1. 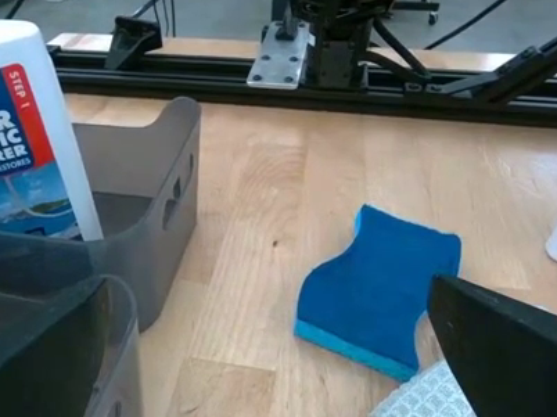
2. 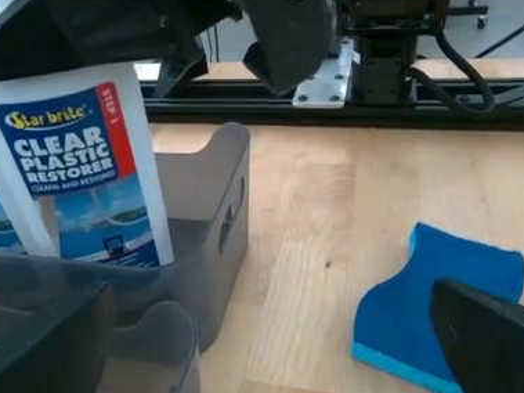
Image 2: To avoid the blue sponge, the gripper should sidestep left.
